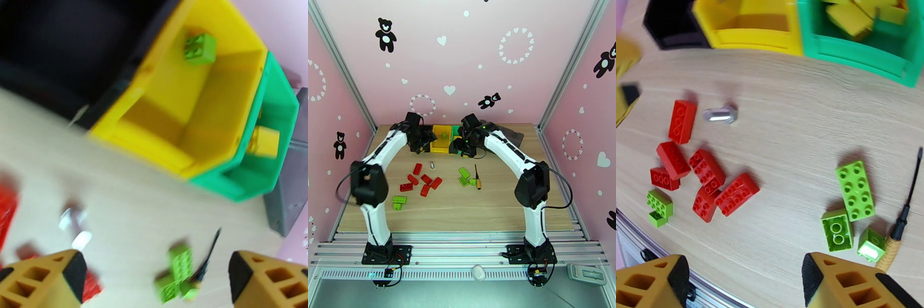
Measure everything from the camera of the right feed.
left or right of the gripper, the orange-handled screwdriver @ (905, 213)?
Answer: right
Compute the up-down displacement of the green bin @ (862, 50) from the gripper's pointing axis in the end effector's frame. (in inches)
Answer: 4.1 inches up
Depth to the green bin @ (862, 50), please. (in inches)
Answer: about 5.9 inches
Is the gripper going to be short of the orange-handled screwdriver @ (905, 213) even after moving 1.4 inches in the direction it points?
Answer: yes
